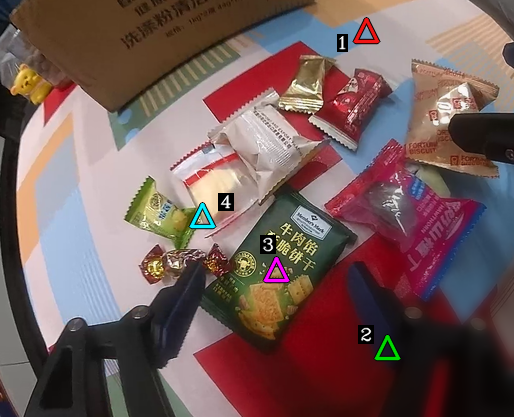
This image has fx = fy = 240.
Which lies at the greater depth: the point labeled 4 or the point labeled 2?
point labeled 4
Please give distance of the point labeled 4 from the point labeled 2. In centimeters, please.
11.9
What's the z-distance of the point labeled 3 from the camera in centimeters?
12.4
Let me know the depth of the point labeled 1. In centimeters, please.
15.5
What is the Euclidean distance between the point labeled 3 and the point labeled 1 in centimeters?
20.8
